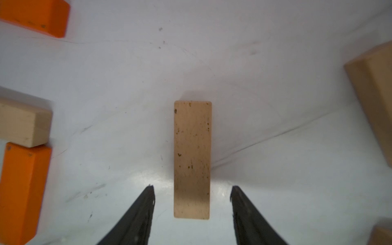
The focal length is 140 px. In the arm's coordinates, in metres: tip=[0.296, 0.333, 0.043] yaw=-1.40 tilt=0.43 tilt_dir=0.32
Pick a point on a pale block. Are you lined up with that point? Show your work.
Pale block: at (192, 148)
Going straight down, the gripper lands at: (192, 190)
Error right in the image ≈ -0.001 m
Error up in the image ≈ 0.030 m
Image right, in the arm's axes = (cos(yaw), sin(yaw)) = (cos(-1.40), sin(-1.40)) = (0.170, -0.985)
Image up, in the arm's axes = (-sin(yaw), cos(yaw)) = (0.985, 0.170)
Move = error right × image right + error up × image up = -0.001 × (0.170, -0.985) + 0.030 × (0.985, 0.170) = (0.029, 0.006) m
New position = tip + move = (0.296, 0.333) + (0.029, 0.006) = (0.325, 0.339) m
Distance to move = √(0.029² + 0.006²) = 0.030 m
Lined up (within 0.02 m)? 0.030 ≥ 0.02, so no
